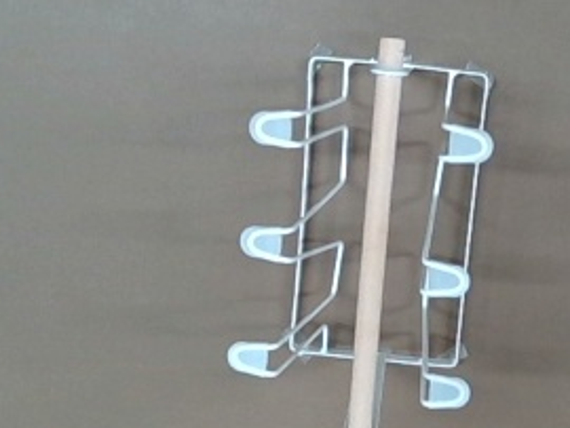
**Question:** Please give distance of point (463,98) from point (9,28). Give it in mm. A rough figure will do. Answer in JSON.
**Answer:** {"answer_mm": 343}

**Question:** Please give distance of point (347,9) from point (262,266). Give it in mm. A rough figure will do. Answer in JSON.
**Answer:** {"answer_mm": 206}

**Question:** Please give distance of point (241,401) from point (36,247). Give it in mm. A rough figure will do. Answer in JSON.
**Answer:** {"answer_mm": 202}

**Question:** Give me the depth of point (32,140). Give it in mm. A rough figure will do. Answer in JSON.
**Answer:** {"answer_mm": 663}

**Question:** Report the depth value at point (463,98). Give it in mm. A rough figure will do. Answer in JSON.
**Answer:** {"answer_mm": 596}

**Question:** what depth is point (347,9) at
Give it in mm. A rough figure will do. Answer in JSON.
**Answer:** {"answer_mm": 604}

